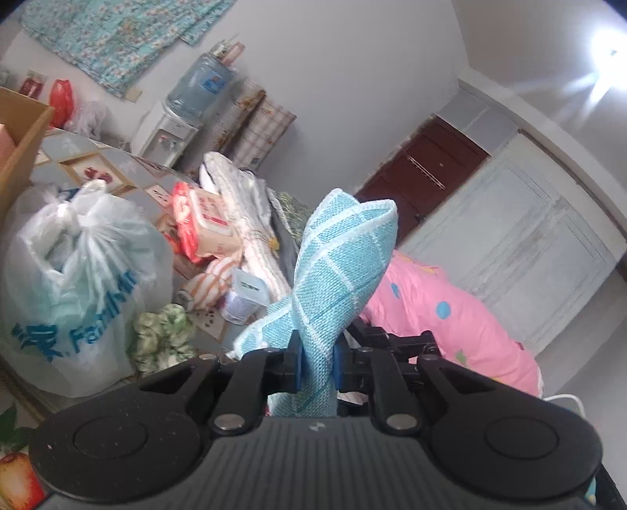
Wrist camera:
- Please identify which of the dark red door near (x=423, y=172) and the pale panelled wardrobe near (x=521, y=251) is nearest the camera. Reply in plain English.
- Of the dark red door near (x=423, y=172) and the pale panelled wardrobe near (x=521, y=251), the camera is closer to the pale panelled wardrobe.
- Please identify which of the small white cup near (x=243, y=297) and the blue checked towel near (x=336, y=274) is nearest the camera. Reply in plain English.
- Of the small white cup near (x=243, y=297) and the blue checked towel near (x=336, y=274), the camera is closer to the blue checked towel.
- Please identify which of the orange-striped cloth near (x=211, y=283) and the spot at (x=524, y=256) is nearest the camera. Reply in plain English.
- Of the orange-striped cloth near (x=211, y=283) and the spot at (x=524, y=256), the camera is closer to the orange-striped cloth near (x=211, y=283).
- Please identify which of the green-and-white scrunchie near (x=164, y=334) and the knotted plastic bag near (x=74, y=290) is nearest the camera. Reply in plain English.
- Of the green-and-white scrunchie near (x=164, y=334) and the knotted plastic bag near (x=74, y=290), the camera is closer to the knotted plastic bag.
